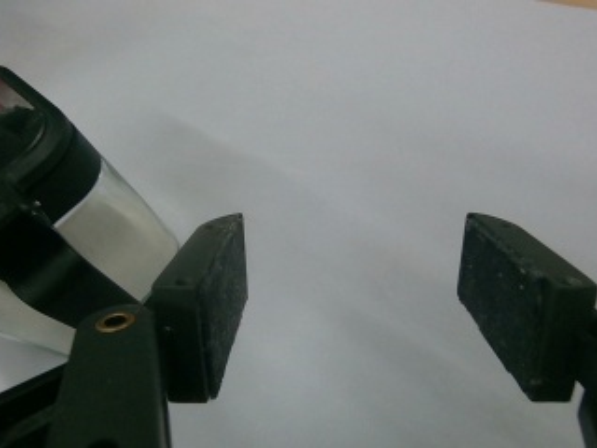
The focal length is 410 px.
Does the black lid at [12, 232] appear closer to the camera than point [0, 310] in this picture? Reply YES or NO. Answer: YES.
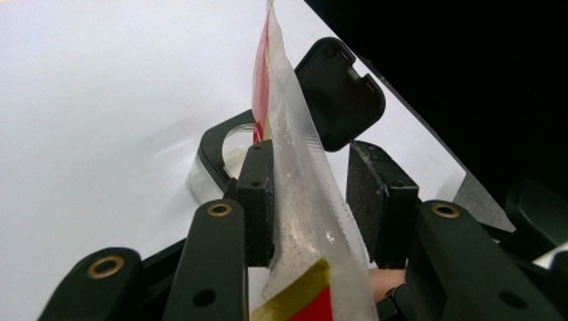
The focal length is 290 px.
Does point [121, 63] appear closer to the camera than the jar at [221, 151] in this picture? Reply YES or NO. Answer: NO.
